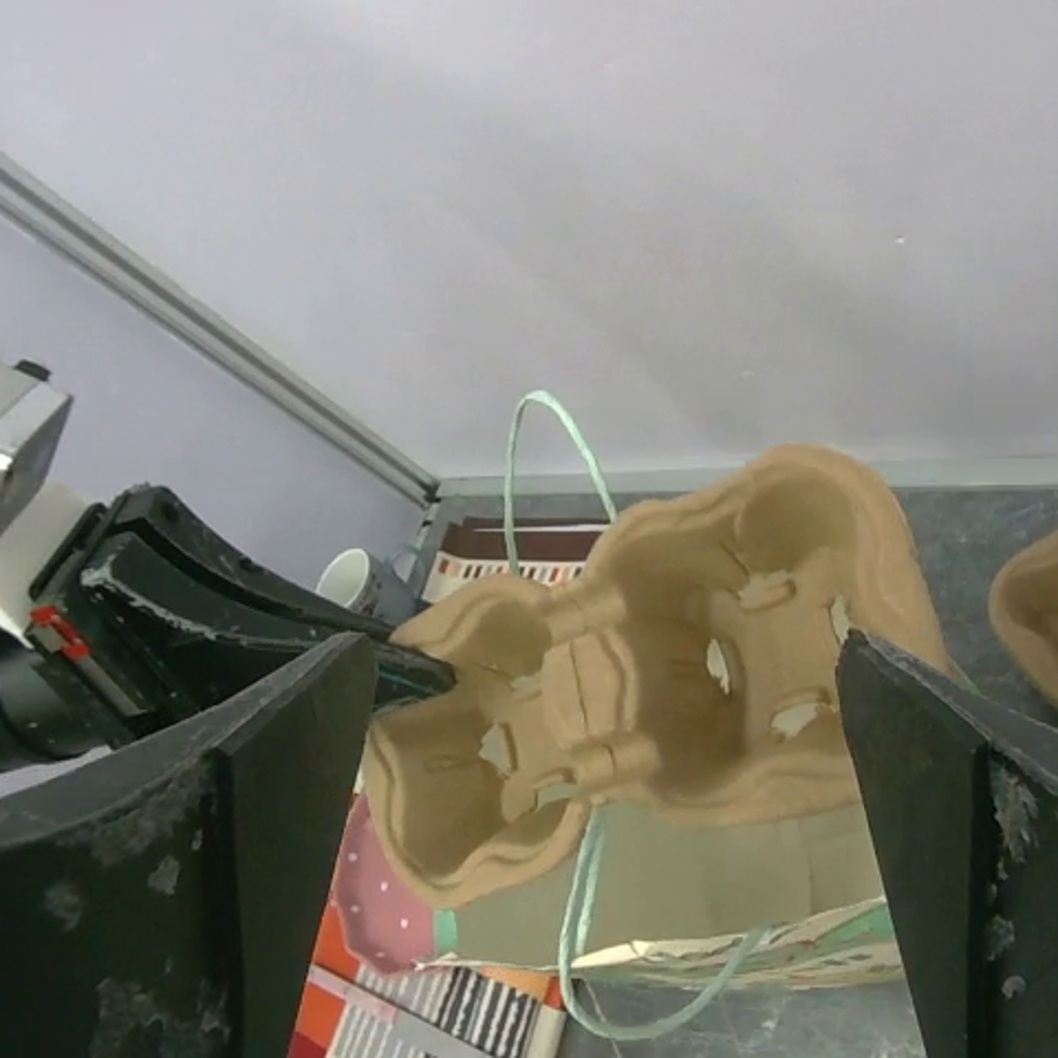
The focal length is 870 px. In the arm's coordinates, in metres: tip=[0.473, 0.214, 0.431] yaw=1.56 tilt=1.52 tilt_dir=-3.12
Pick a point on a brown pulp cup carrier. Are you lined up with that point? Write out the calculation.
Brown pulp cup carrier: at (662, 682)
Where the gripper would land if it went straight down: (1050, 988)
Offset right in the image ≈ -0.047 m
Offset up in the image ≈ 0.053 m
Image right, in the arm's axes = (cos(yaw), sin(yaw)) = (cos(1.56), sin(1.56)) = (0.011, 1.000)
Image up, in the arm's axes = (-sin(yaw), cos(yaw)) = (-1.000, 0.011)
Move = offset right * image right + offset up * image up = -0.047 * (0.011, 1.000) + 0.053 * (-1.000, 0.011) = (-0.054, -0.046) m
Goal = tip + move = (0.473, 0.214) + (-0.054, -0.046) = (0.419, 0.168) m
Distance to move = sqrt((-0.054)^2 + (-0.046)^2) = 0.071 m
Lined up (within 0.02 m)? 0.071 >= 0.02, so no
